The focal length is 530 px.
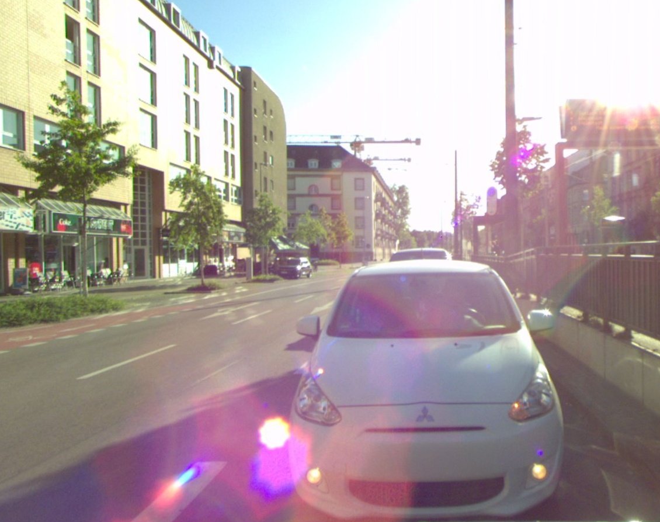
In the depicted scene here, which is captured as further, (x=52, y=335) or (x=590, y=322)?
(x=52, y=335)

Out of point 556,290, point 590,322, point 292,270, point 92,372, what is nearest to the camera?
point 590,322

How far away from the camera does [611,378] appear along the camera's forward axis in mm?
4952

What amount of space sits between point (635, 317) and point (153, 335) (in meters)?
11.0

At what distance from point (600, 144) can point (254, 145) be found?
48293mm

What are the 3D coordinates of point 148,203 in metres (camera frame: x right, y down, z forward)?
(-11.36, -3.77, 37.69)

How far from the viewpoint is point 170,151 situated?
38613mm

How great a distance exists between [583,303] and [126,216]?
100ft

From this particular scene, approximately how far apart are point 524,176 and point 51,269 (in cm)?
2329

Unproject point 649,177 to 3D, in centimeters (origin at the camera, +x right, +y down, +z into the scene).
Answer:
(3857, -1006, 5802)

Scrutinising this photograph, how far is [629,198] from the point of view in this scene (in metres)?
63.8

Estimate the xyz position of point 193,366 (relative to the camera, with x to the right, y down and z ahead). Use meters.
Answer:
(-2.04, 1.67, 9.01)

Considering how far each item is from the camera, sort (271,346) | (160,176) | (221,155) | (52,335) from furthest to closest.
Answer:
(221,155) > (160,176) > (52,335) > (271,346)

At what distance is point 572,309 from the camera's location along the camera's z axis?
269 inches

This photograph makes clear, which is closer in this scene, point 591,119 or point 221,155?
point 591,119

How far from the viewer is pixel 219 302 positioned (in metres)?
22.4

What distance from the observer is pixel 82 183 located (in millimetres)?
19392

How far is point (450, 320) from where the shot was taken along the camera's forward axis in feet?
14.7

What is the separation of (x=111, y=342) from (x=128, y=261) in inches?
993

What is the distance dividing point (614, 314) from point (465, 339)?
6.33 ft

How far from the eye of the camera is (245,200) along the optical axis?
53502 mm

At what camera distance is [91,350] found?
11.5 m

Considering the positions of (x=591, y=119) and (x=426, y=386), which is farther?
(x=591, y=119)
